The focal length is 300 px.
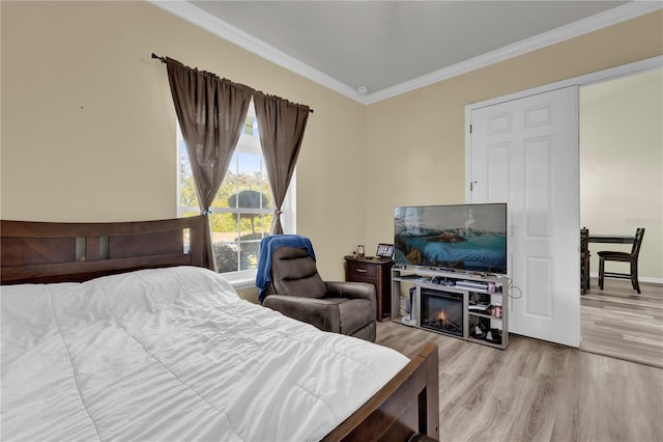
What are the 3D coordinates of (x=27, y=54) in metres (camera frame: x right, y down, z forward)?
(-1.83, -1.00, 1.79)

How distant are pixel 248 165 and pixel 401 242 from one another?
1891mm

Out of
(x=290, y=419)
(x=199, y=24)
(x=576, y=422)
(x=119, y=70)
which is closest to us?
(x=290, y=419)

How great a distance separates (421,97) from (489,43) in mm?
903

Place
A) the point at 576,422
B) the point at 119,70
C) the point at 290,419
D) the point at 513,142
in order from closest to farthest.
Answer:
the point at 290,419
the point at 576,422
the point at 119,70
the point at 513,142

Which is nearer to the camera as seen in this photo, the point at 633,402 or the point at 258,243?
the point at 633,402

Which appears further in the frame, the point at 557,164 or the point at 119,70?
the point at 557,164

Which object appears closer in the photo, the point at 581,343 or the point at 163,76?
the point at 163,76

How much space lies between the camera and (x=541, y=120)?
2867mm

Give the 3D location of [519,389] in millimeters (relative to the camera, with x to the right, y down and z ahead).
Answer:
(1309, 1172, 2072)

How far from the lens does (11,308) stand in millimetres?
1396

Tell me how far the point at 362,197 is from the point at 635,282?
4.36m

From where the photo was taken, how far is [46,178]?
6.07 ft

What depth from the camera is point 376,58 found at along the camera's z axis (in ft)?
10.6

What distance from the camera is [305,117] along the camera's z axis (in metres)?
3.36

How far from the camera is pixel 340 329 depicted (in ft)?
7.51

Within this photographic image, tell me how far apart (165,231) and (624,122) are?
23.8 ft

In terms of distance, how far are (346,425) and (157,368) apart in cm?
71

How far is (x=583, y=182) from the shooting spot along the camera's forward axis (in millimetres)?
5742

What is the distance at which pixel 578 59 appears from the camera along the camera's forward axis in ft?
8.89

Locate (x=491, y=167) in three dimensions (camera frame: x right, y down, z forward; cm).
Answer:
(170, -57, 315)

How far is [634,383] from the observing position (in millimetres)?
2127

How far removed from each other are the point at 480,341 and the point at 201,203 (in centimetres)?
283
